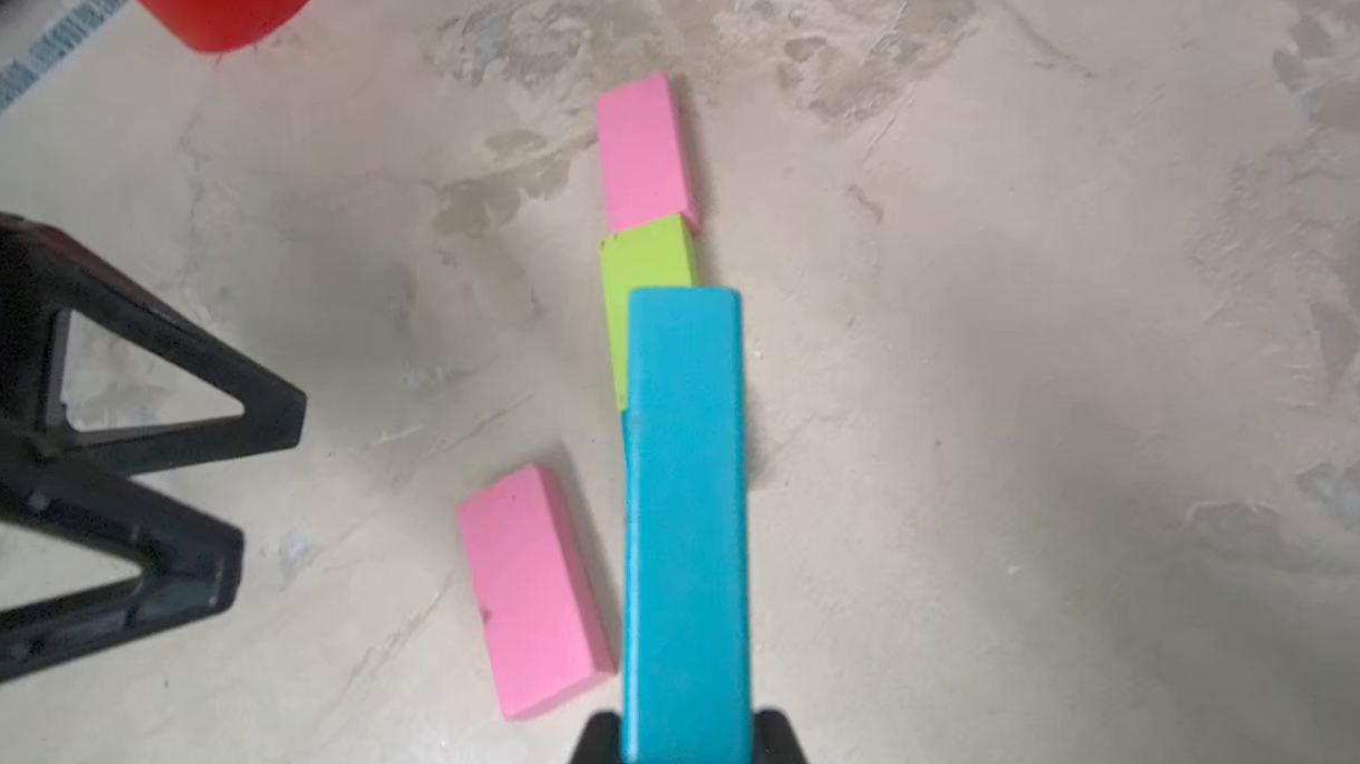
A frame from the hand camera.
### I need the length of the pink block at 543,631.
0.061 m

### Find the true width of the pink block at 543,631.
0.030 m

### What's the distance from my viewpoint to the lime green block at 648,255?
0.244 m

